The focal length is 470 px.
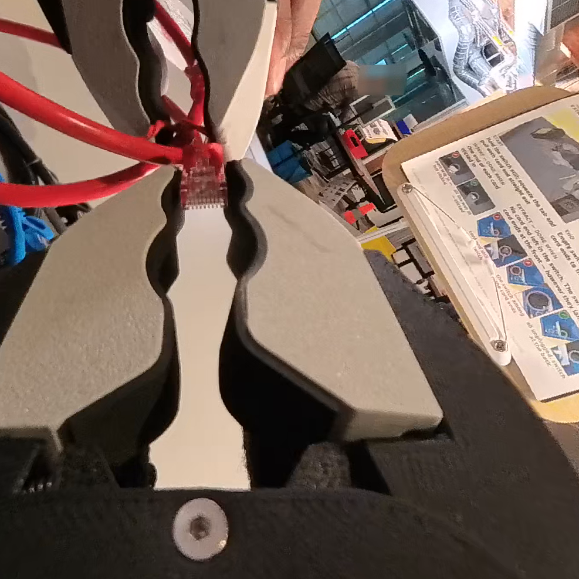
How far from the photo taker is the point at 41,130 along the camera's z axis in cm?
26.1

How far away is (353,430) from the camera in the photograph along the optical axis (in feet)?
0.231

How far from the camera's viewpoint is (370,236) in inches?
24.03

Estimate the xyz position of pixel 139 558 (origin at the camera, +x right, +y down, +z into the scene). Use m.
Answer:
(-0.016, 0.026, 0.052)

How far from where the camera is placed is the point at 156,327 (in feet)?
0.255

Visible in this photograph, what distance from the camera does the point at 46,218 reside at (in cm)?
23.7

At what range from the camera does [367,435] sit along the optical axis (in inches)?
2.78

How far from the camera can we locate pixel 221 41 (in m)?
0.132

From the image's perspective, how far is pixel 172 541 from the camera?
0.054m

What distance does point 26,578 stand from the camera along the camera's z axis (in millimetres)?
49
